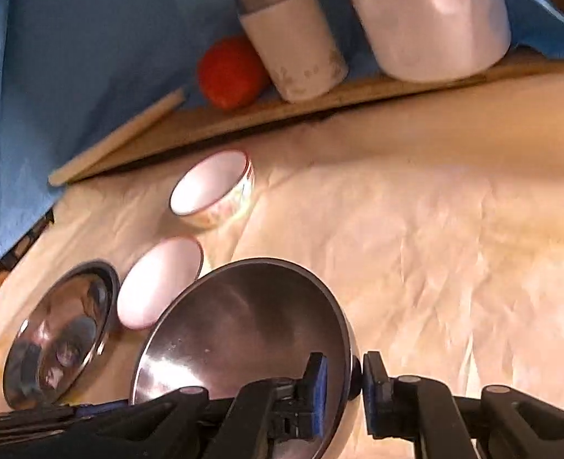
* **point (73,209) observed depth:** 22.6 in
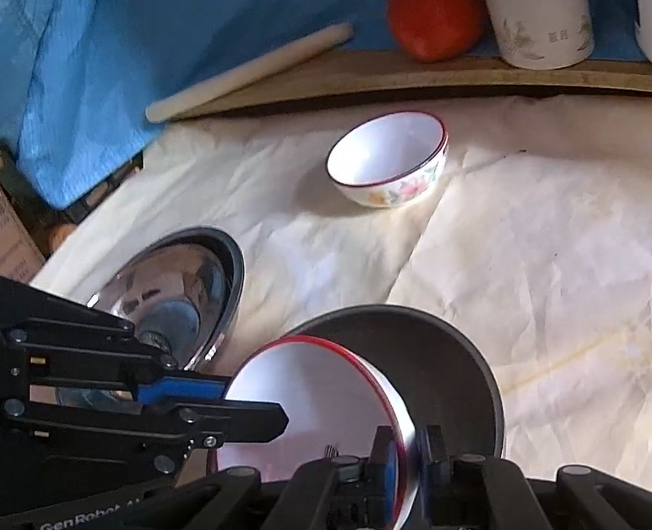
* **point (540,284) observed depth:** 9.2 in
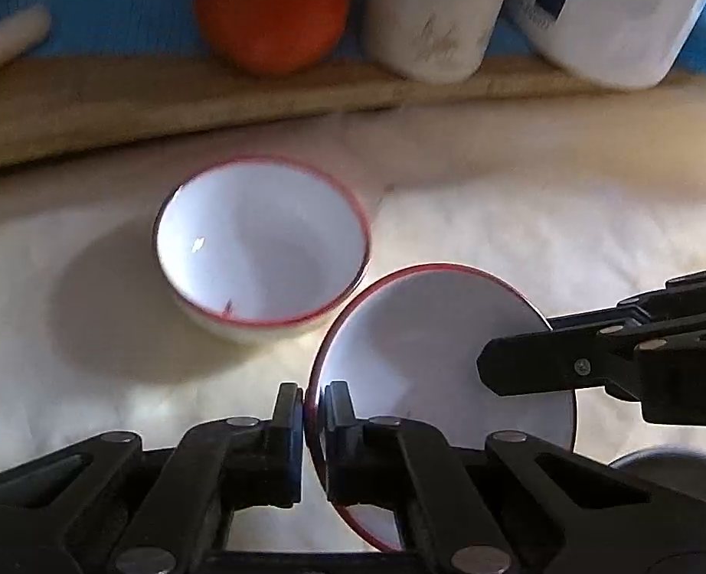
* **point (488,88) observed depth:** 10.9 in
